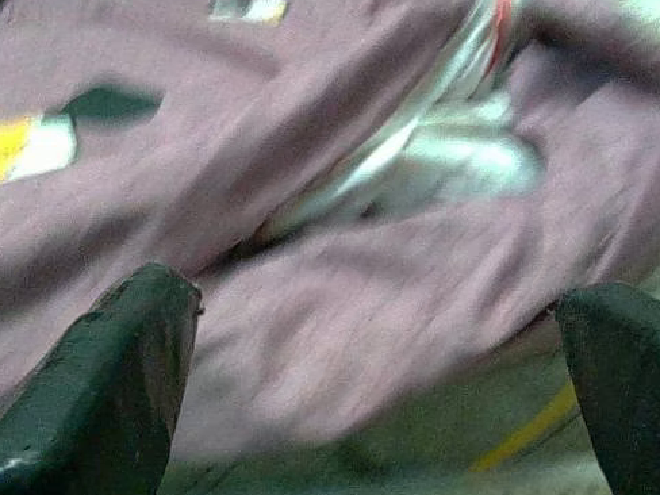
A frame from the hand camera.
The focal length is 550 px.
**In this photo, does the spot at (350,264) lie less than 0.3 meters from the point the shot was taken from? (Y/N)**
Y

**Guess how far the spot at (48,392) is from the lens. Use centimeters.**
6.1

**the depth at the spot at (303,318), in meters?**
0.211

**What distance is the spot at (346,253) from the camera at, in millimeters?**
239

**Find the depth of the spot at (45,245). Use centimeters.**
20.9

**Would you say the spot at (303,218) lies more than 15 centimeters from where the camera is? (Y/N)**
Y

